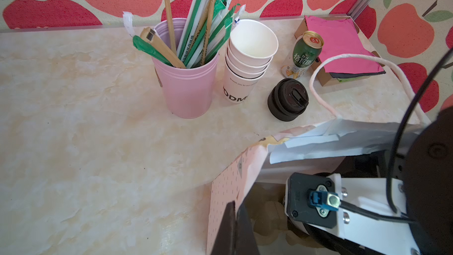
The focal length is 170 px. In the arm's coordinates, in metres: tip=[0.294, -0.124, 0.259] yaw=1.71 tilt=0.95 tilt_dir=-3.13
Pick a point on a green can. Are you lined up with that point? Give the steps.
Green can: pixel (305, 54)
Spot straight below the gripper: (209, 208)
Offset right in the image ≈ 0.207 m
Offset up in the image ≈ 0.306 m
Image right, in the arm's axes = (cos(yaw), sin(yaw)) = (cos(1.71), sin(1.71)) = (-0.139, 0.990)
Image up, in the arm's axes = (-sin(yaw), cos(yaw)) = (-0.990, -0.139)
Move = offset right · image right + offset up · image up = 0.207 · (-0.139, 0.990) + 0.306 · (-0.990, -0.139) = (-0.332, 0.162) m
New position = tip + move = (0.294, -0.124) + (-0.332, 0.162) = (-0.038, 0.038) m
Length of the move = √((-0.332)² + 0.162²) = 0.369 m
Lined up (within 0.02 m)? 0.369 ≥ 0.02, so no
